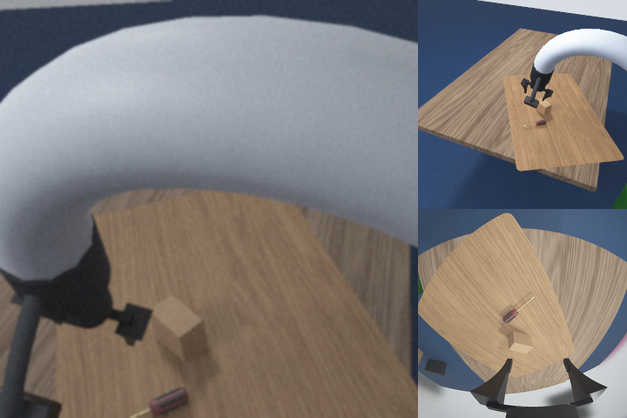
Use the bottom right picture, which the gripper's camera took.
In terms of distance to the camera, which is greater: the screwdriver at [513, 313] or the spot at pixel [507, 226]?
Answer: The screwdriver at [513, 313]
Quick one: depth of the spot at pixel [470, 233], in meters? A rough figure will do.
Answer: 0.55 m
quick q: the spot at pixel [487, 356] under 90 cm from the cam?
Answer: Yep
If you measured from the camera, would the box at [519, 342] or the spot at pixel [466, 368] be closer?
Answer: The box at [519, 342]
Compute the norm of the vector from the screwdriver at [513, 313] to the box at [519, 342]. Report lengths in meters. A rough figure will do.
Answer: 0.09 m
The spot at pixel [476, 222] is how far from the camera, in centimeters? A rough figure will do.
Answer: 51 cm
